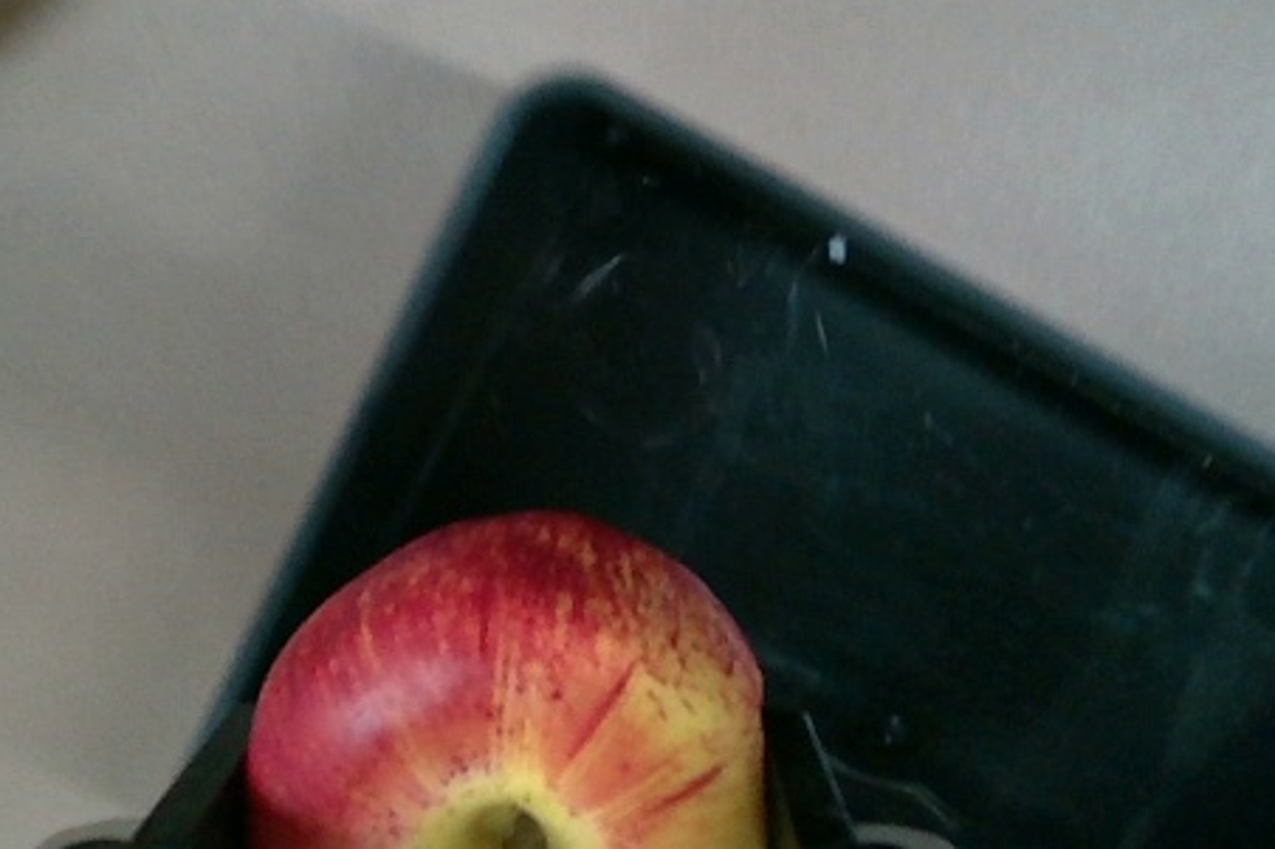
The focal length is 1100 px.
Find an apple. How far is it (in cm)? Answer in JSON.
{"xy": [509, 726], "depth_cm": 12.8}
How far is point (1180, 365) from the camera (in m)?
0.28
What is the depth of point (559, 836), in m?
0.13
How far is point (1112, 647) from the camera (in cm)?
29.5
